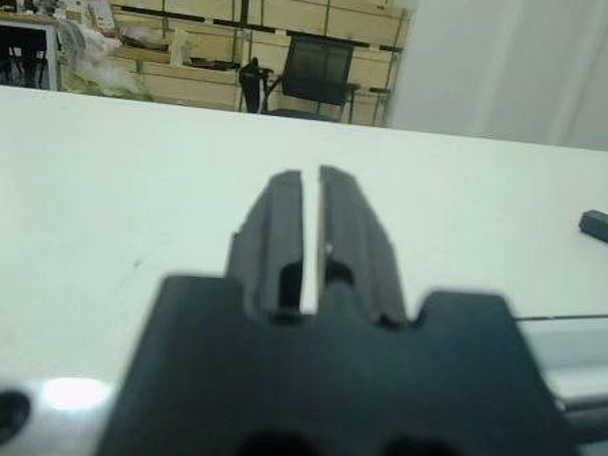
<question>Out of the surface at (241, 132) and the surface at (437, 15), which one is the farther away?
A) the surface at (241, 132)
B) the surface at (437, 15)</question>
<answer>B</answer>
<question>I'd like the distance from the camera to the surface at (207, 208).
A) 1.0 ft
B) 1.4 ft</question>
<answer>A</answer>
<question>If I'm looking through this camera, how far away is the chair at (311, 74)?
A) 3.4 ft
B) 7.6 ft
C) 5.1 ft</question>
<answer>B</answer>
<question>What's the distance to the surface at (207, 38) from the camera position?
A) 0.9 ft
B) 8.3 ft
C) 1.8 ft
D) 3.9 ft</question>
<answer>B</answer>
<question>What's the distance from my viewpoint to the surface at (566, 109)?
A) 4.7 ft
B) 15.2 ft
C) 8.5 ft</question>
<answer>C</answer>
<question>Judging from the image, how far is the chair at (311, 74) from the surface at (241, 132)?
A) 13.3 ft
B) 6.4 ft
C) 57.3 ft
D) 27.6 ft</question>
<answer>B</answer>
<question>the surface at (273, 99) further than 3.6 ft from cam
A) Yes
B) No</question>
<answer>A</answer>
